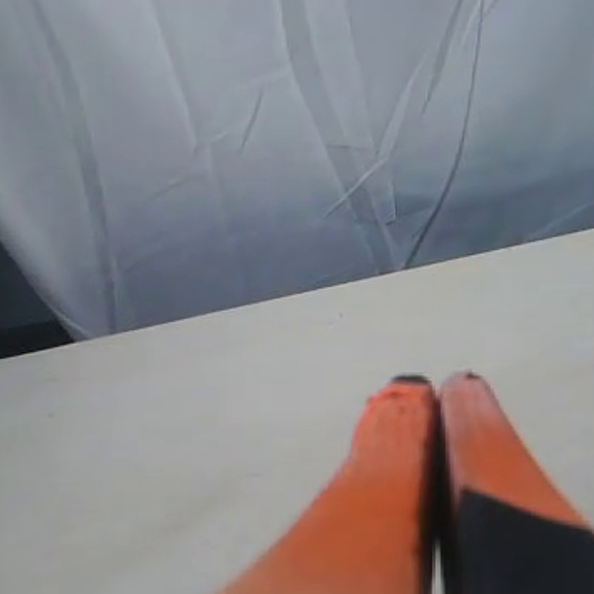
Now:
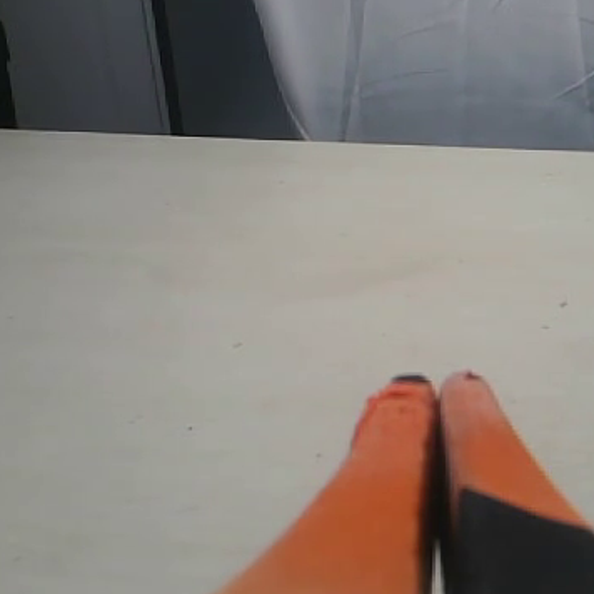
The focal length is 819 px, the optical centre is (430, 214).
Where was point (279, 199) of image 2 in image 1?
[52, 439]
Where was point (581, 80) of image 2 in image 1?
[342, 198]
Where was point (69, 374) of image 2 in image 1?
out of view
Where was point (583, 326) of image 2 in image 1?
hidden
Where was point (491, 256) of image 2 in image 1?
[285, 456]
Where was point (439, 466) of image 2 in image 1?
on the gripper
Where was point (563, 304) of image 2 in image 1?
hidden
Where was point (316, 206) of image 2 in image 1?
[94, 438]
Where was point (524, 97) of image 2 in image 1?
[292, 224]
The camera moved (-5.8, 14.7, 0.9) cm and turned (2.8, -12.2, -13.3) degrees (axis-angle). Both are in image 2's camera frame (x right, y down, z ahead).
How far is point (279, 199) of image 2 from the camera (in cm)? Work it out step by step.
Same point in image 1: (52, 439)
Lens distortion: small
Without the rotation = (52, 439) rotated by (-2.8, 12.2, 13.3) degrees = (201, 395)
Parallax in y = 395 − 199 = 196 px
Pixels from centre = 395 − 214 = 181 px
Depth = (focal length × move down − pixels from centre × move ahead) / parallax = (819 × 14.7 − 181 × 0.9) / 196 = (12039.3 − 162.9) / 196 = 11876.4 / 196 = 60.6 cm
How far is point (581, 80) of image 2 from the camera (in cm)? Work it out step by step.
Same point in image 1: (342, 198)
Lens distortion: small
Without the rotation = (342, 198) rotated by (-2.8, 12.2, 13.3) degrees = (517, 238)
Parallax in y = 238 − 80 = 158 px
Pixels from centre = 238 − 214 = 24 px
Depth = (focal length × move down − pixels from centre × move ahead) / parallax = (819 × 14.7 − 24 × 0.9) / 158 = (12039.3 − 21.6) / 158 = 12017.7 / 158 = 76.1 cm
